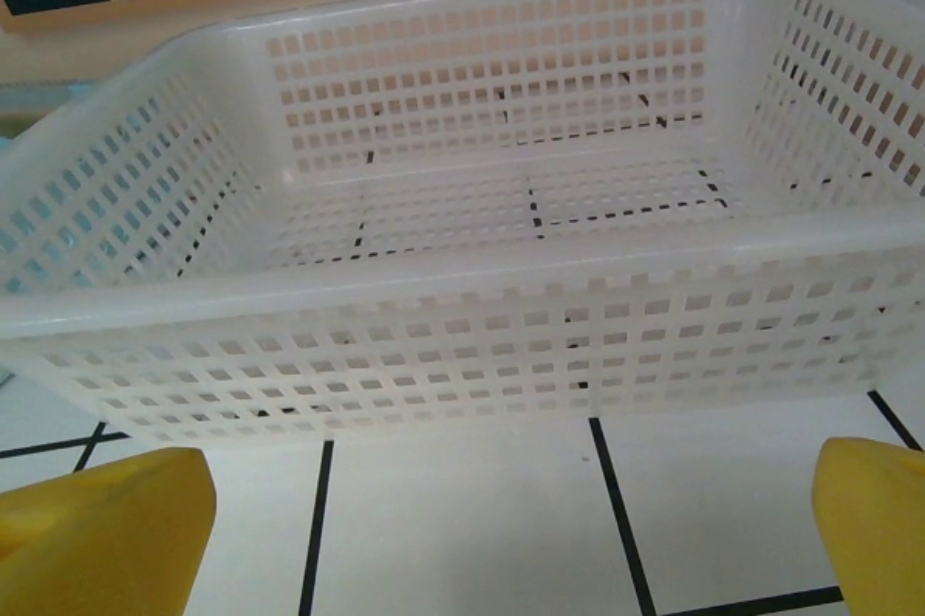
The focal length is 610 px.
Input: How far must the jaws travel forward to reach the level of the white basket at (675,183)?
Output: 0.252 meters
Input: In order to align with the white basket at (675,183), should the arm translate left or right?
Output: Right
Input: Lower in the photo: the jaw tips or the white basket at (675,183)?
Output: The jaw tips
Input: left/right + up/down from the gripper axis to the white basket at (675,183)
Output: Right 0.097 meters, then down 0.045 meters
